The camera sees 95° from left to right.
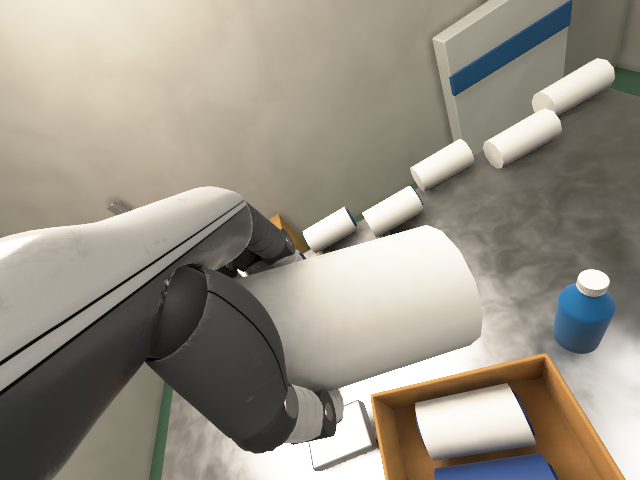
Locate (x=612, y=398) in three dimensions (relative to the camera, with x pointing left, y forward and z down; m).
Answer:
(-0.478, 0.477, 0.259)

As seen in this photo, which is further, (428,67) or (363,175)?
(363,175)

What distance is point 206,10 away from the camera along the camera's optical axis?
1274mm

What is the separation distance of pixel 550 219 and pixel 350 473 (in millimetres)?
719

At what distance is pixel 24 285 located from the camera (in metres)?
0.063

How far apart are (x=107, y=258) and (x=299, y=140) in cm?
178.5

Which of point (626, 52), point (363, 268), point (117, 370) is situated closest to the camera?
point (117, 370)

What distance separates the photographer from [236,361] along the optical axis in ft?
0.329

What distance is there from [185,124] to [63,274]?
1.741m

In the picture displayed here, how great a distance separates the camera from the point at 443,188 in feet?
2.963

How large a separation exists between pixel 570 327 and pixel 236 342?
0.576 m

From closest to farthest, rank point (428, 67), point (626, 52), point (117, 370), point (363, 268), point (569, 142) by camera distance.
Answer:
point (117, 370) → point (363, 268) → point (569, 142) → point (428, 67) → point (626, 52)

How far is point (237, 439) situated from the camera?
0.115 m

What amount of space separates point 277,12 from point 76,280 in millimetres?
1648

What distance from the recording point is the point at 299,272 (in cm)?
18.6

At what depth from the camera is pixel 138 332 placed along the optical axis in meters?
0.078

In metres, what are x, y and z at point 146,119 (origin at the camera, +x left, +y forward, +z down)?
(0.891, 1.499, -0.619)

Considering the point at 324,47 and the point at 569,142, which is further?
the point at 324,47

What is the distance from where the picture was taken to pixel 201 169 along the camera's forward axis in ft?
5.702

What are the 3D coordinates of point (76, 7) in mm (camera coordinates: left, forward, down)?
(983, 1179, -939)

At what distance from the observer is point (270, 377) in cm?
11.2

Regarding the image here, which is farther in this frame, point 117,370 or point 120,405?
point 120,405

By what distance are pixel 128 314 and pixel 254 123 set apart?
1.725 metres
